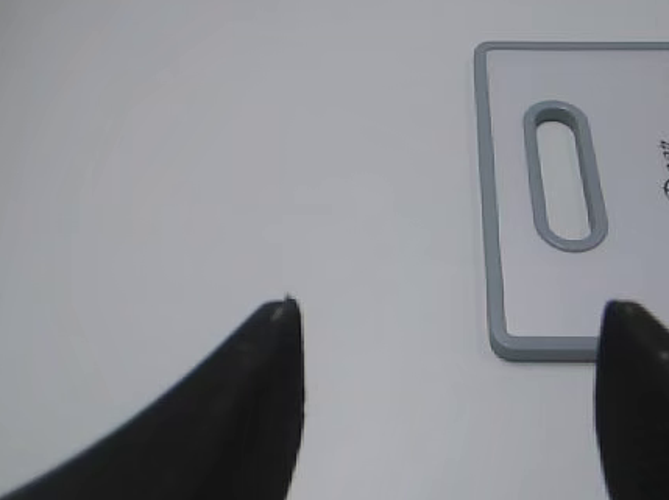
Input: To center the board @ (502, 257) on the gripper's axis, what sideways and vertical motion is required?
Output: 0.031 metres to the right and 0.119 metres down.
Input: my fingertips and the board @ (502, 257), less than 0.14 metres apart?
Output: No.
